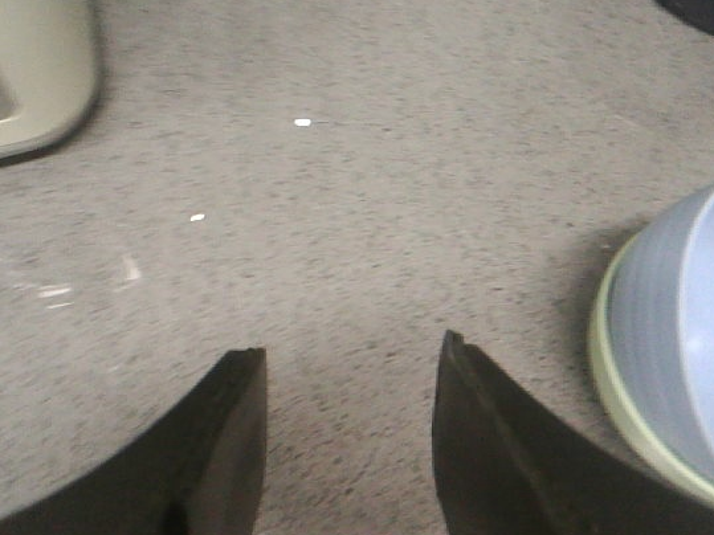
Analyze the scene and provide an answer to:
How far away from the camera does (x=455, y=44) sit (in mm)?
406

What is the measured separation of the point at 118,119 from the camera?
35.9 centimetres

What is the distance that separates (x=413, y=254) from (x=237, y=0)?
7.93 inches

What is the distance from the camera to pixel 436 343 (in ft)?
1.07

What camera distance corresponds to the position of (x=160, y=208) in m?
0.34

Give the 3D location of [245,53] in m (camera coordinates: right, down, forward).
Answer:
(-0.067, -0.129, 0.387)

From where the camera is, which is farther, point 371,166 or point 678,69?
point 678,69

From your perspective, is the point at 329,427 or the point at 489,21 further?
the point at 489,21

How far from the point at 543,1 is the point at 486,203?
6.44 inches

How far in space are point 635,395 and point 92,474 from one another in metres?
0.24

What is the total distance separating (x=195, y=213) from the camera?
0.34 m

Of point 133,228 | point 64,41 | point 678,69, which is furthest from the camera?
point 678,69

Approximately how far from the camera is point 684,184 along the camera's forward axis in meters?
0.38

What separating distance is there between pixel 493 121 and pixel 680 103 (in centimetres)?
12.1

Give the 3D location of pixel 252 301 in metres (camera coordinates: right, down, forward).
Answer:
(-0.052, 0.017, 0.325)

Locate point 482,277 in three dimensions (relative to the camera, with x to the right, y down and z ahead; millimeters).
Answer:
(66, 5, 342)

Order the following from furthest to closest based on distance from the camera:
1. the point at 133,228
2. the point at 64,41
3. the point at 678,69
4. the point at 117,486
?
the point at 678,69, the point at 133,228, the point at 64,41, the point at 117,486

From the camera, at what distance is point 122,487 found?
0.240 ft

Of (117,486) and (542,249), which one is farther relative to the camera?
(542,249)

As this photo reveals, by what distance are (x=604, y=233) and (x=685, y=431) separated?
0.459 ft

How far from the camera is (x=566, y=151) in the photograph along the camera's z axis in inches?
14.97

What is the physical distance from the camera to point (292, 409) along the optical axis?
0.30 m

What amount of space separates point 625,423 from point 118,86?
31.3 centimetres
